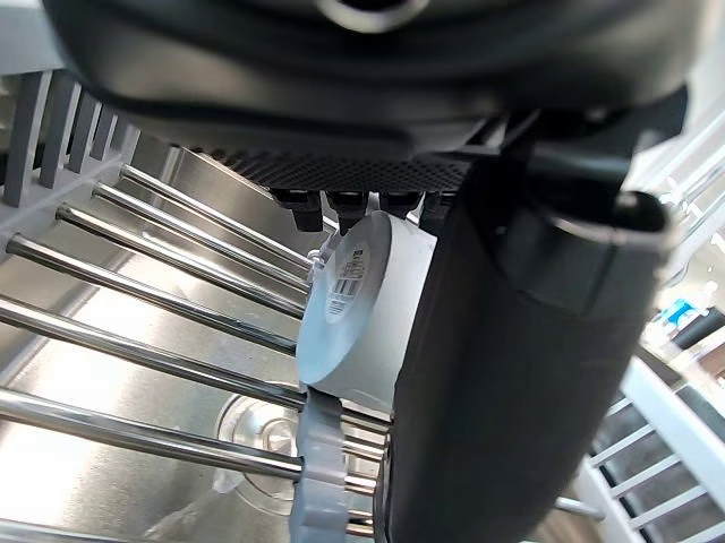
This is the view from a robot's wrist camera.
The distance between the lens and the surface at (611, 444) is 8 inches.
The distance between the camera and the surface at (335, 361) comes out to 4 inches.
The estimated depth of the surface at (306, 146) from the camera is 2 inches.
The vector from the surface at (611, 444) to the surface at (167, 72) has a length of 11 inches.
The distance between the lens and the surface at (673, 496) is 7 inches.
